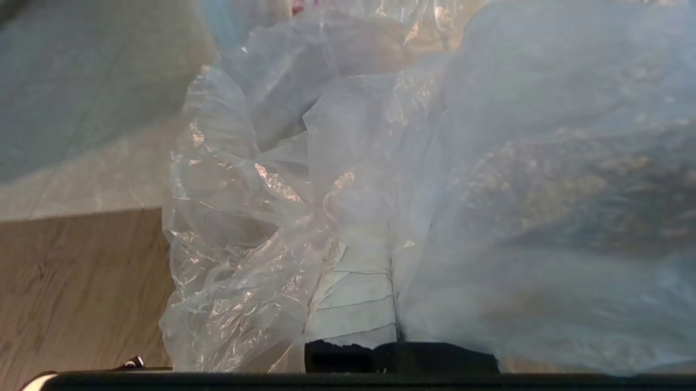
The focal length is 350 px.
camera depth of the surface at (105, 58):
1341 millimetres
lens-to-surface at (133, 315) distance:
759 millimetres
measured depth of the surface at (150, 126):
1102 millimetres
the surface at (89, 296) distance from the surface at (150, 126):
547 millimetres
